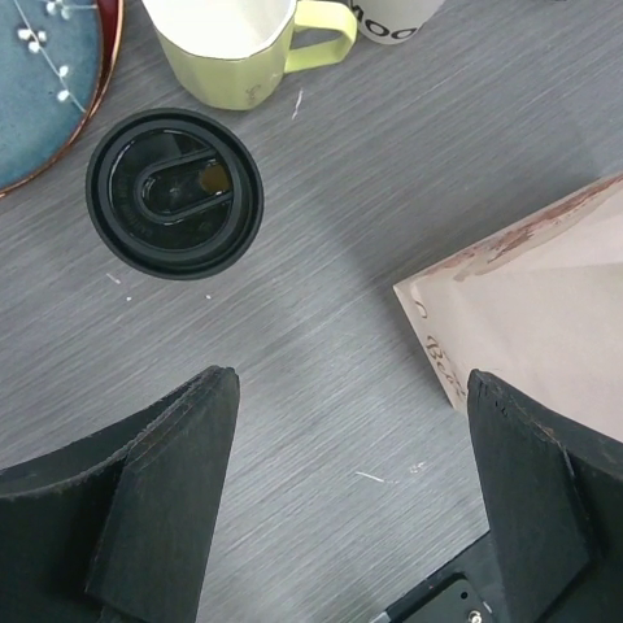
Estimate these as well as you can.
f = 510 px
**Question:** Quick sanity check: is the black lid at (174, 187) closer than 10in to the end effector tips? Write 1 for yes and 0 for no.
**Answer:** 1

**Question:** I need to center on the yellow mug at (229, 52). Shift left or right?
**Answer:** left

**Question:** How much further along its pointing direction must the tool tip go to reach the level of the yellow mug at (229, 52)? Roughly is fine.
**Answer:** 8in

